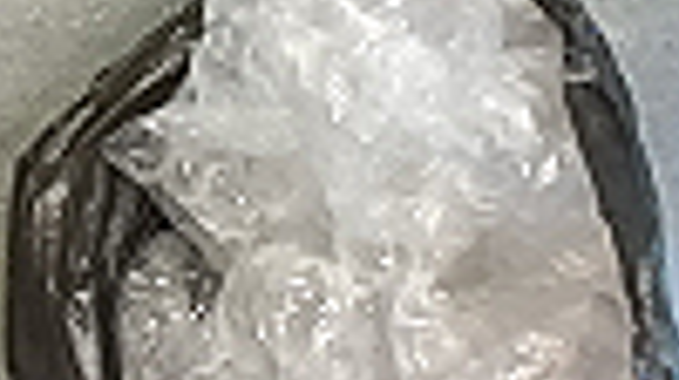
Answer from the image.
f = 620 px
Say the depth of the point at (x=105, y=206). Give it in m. Its depth is about 0.28m.
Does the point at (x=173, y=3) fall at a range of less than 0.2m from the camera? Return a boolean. False
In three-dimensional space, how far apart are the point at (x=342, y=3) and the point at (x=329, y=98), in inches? Roughly 1in.
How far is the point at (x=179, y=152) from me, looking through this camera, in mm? I'd estimate 242mm.
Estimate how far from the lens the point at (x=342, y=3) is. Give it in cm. 18cm, roughly.
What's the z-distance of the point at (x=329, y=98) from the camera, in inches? 7in, roughly.
